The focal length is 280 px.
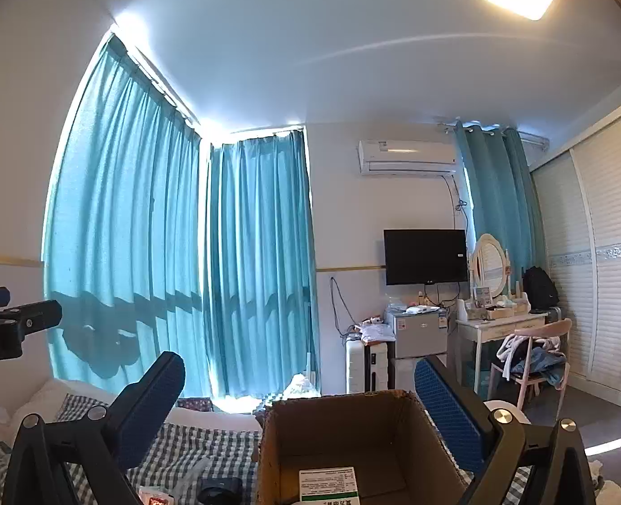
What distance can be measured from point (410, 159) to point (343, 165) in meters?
0.57

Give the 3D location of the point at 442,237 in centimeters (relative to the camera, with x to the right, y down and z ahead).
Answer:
(107.2, -13.5, 207.7)

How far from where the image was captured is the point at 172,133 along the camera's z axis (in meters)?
1.76

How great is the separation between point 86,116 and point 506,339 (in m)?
2.70

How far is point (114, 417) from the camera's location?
0.186 ft

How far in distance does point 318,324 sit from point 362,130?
1.72m

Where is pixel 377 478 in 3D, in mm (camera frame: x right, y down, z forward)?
(115, 362, 332)

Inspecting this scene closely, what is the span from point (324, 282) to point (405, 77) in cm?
172.2

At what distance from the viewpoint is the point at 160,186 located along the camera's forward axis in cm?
160.3

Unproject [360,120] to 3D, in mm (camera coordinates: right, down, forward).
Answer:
(460, -1213, 2329)

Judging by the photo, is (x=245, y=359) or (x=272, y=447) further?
(x=245, y=359)

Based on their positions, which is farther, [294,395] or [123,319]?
[294,395]

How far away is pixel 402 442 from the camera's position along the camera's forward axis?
0.35m

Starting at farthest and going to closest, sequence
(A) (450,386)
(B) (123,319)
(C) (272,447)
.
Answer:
1. (B) (123,319)
2. (C) (272,447)
3. (A) (450,386)

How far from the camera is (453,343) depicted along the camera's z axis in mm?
1922

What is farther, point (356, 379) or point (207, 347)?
point (207, 347)

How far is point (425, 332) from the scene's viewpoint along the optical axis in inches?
66.88

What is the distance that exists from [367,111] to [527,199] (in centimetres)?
173.4

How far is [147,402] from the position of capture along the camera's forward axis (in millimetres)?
71

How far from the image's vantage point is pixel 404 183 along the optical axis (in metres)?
2.22

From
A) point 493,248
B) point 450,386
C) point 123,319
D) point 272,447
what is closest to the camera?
point 450,386

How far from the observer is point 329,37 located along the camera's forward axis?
132.1 centimetres

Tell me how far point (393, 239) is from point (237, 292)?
4.424 feet
